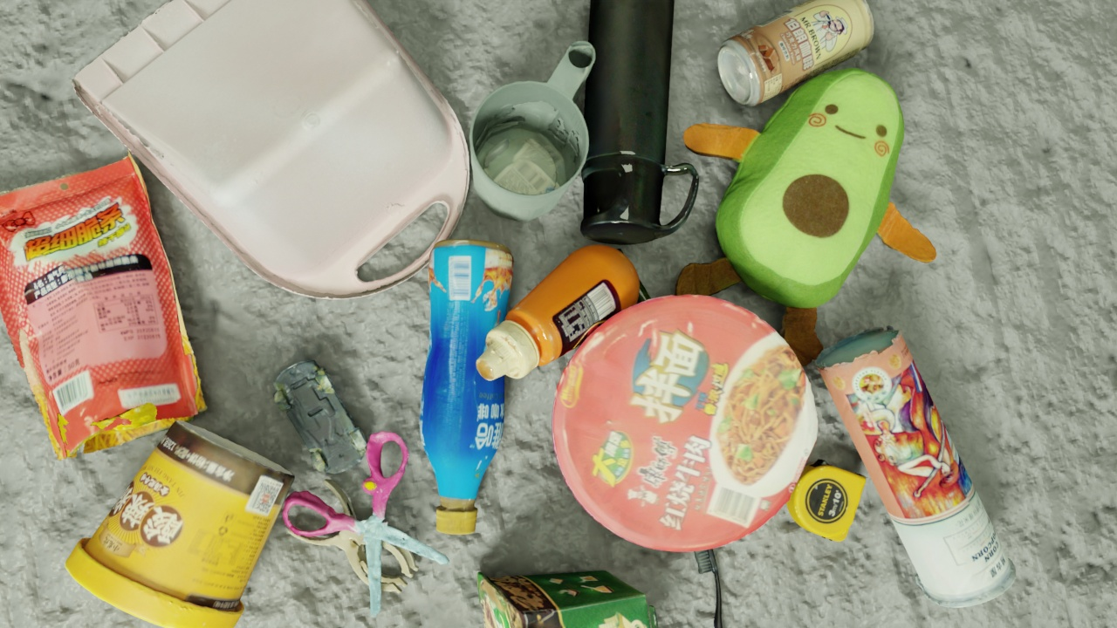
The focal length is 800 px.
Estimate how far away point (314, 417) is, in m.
0.595
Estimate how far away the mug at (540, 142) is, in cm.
60.9
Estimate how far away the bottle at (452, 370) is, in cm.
61.0
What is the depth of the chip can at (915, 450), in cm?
63.0
